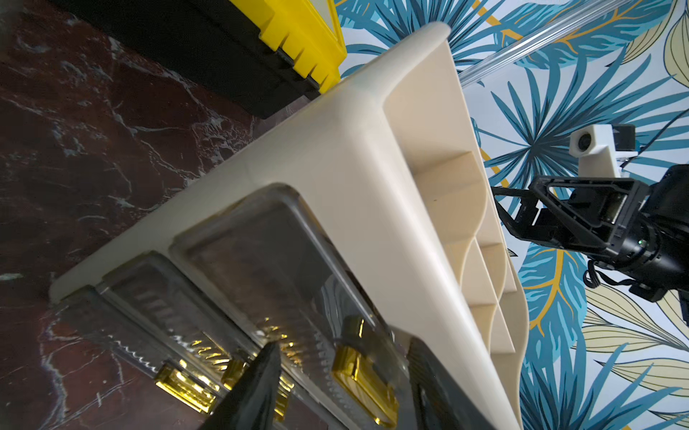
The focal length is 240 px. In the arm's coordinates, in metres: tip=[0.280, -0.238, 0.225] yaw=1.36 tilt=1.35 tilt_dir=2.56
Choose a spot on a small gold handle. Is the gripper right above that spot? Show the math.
Small gold handle: at (355, 375)
Spot straight below the gripper: (344, 350)
Gap right in the image ≈ 0.010 m
Gap up in the image ≈ -0.007 m
Image right, in the arm's axes = (cos(yaw), sin(yaw)) = (cos(1.36), sin(1.36)) = (0.209, 0.978)
Image up, in the arm's axes = (-sin(yaw), cos(yaw)) = (-0.978, 0.209)
Move = gap right × image right + gap up × image up = 0.010 × (0.209, 0.978) + (-0.007) × (-0.978, 0.209) = (0.009, 0.008) m
Goal = tip + move = (0.280, -0.238) + (0.009, 0.008) = (0.289, -0.230) m
Distance to move = √(0.009² + 0.008²) = 0.012 m
Lined up (within 0.02 m)? 0.012 < 0.02, so yes
